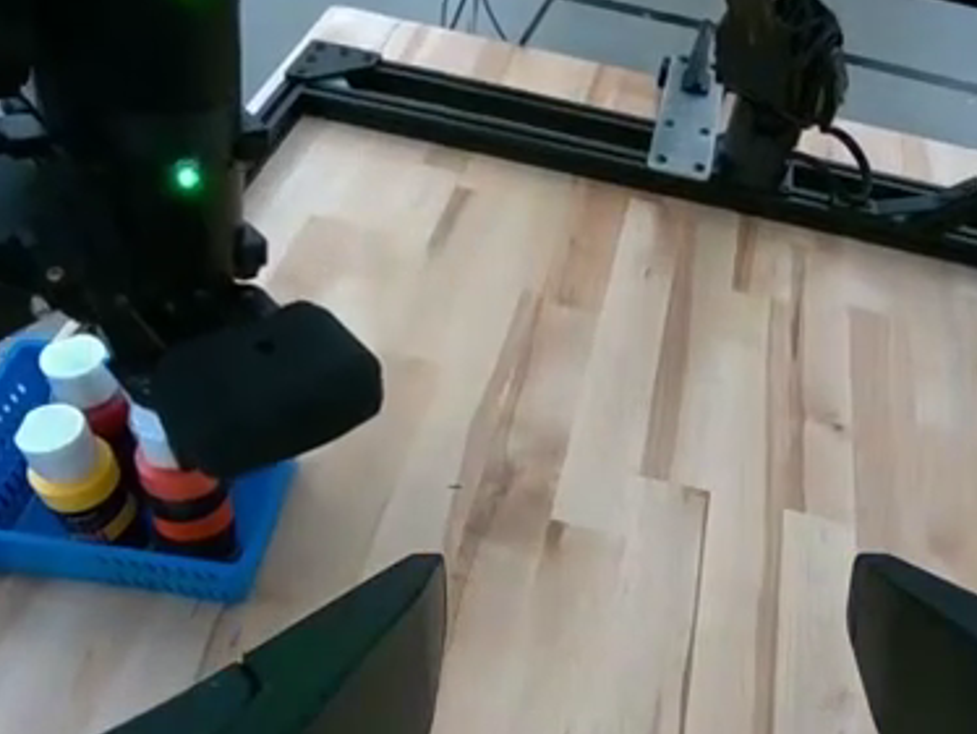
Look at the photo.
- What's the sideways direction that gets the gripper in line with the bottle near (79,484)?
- Left.
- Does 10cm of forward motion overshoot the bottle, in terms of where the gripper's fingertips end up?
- Nope.
